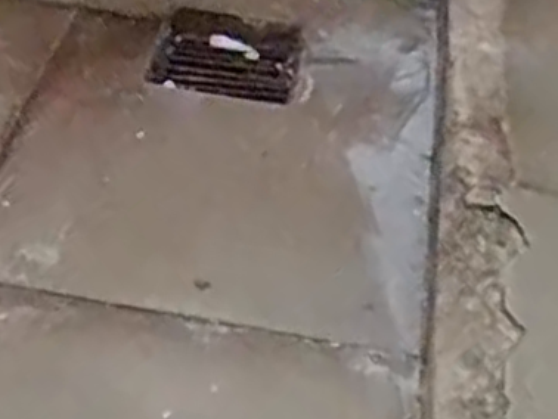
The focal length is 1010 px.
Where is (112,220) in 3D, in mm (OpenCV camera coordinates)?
(-142, 9, 860)

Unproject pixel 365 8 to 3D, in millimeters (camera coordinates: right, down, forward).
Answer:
(96, -225, 1128)

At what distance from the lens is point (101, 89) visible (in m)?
0.978

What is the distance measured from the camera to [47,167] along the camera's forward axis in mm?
900

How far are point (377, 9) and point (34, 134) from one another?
1.370 ft

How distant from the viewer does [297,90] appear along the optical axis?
3.325 ft

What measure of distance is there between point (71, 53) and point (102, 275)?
0.976 feet

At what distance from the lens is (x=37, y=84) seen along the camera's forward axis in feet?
3.204

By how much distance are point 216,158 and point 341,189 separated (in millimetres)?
120

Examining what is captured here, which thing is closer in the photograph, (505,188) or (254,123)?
(505,188)

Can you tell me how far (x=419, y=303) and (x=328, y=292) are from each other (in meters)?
0.074

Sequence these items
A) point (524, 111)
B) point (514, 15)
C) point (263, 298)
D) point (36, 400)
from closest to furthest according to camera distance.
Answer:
point (36, 400), point (263, 298), point (524, 111), point (514, 15)

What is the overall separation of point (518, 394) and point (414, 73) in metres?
0.424

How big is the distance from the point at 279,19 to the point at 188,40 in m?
0.111

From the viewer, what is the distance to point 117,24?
1.067m

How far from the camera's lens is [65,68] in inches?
39.38

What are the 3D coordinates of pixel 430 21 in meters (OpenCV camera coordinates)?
(0.167, -0.208, 1.113)

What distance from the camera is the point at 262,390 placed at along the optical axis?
0.751 meters

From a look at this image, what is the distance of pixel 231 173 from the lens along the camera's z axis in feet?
3.021

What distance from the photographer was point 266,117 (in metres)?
0.991

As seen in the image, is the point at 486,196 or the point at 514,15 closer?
the point at 486,196

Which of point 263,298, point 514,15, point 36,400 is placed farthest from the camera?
point 514,15

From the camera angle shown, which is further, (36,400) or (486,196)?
(486,196)
